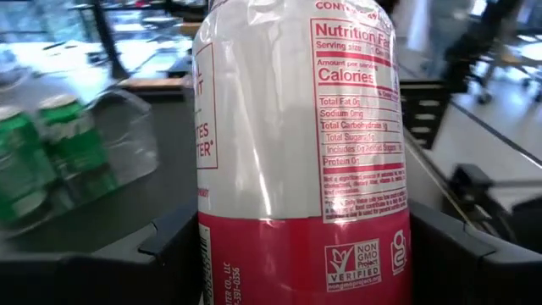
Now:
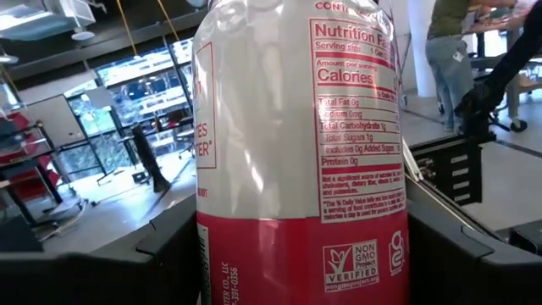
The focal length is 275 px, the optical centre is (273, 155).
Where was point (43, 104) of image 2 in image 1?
out of view
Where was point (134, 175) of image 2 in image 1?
[88, 54]
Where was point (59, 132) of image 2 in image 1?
out of view
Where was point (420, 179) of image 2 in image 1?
hidden
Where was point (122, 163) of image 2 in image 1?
[76, 38]
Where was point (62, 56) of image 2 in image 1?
out of view
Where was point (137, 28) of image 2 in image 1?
out of view
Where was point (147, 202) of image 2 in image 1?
[101, 86]
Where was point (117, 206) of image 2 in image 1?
[65, 83]
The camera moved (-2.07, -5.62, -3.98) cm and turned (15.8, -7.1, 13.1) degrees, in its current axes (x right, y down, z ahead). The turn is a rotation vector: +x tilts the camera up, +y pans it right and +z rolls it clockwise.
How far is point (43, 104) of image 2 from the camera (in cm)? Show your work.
In image 1: out of view, so can't triangulate
Depth: about 406.0 cm
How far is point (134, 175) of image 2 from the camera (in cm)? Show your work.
In image 1: (88, 54)
Lens distortion: small
Without the rotation = (88, 54) rotated by (-15.8, 7.1, -13.1) degrees = (132, 173)
Shift in x = 132 - 134 = -2 px, too small to triangulate
Depth: about 474.3 cm
